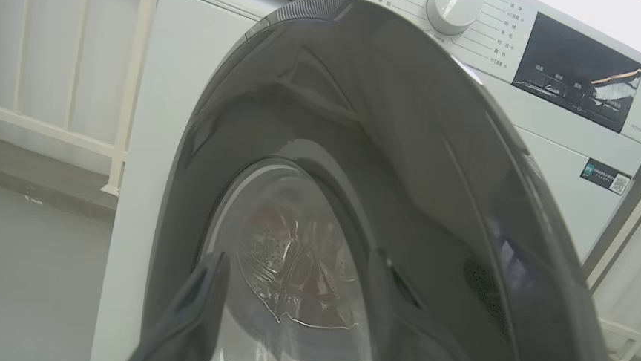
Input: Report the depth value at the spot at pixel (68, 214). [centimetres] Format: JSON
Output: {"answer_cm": 117.0}
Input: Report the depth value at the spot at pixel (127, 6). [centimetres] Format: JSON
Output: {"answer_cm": 102.7}
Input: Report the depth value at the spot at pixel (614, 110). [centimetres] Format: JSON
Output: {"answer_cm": 44.2}
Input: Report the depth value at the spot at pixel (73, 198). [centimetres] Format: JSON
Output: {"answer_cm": 112.8}
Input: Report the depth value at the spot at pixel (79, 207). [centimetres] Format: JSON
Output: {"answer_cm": 115.2}
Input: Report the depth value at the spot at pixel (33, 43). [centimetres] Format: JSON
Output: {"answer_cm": 107.8}
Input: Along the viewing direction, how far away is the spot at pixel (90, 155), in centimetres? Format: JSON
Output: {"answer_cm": 121.3}
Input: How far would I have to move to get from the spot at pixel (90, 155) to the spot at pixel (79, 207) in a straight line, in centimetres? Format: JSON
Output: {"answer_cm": 18.8}
